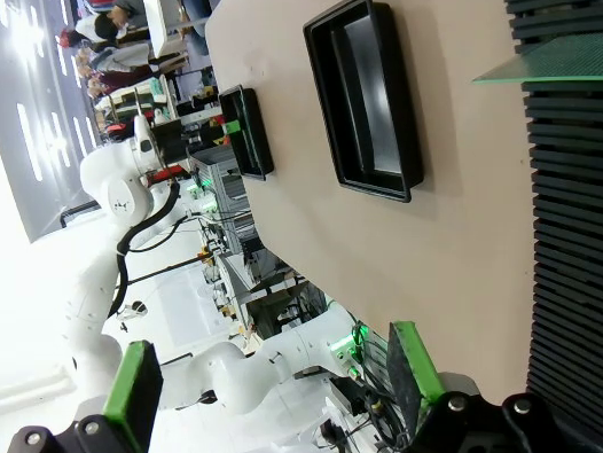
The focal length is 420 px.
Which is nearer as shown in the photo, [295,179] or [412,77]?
[412,77]

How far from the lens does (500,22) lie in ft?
0.762

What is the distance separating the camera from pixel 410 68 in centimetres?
33.8

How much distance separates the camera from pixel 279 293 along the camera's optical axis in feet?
9.732

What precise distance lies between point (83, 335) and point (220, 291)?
6.554ft

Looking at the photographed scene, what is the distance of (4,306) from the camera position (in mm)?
3368

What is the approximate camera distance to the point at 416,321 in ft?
1.557

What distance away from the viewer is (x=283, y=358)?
984 mm

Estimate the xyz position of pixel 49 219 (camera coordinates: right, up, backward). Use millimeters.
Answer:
(-2912, 87, -4216)

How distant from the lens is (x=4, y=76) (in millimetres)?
3500

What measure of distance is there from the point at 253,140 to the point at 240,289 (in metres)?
2.105

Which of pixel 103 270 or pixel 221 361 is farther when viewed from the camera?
pixel 221 361

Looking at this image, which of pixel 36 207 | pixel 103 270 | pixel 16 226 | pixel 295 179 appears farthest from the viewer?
pixel 36 207

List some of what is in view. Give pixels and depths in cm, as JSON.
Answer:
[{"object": "long black rack", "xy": [596, 234], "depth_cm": 20.3}]

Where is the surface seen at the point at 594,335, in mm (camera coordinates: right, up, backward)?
(190, -69, -216)

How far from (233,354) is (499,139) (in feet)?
2.967

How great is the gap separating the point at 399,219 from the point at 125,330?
2778 millimetres

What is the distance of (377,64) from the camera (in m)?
0.377
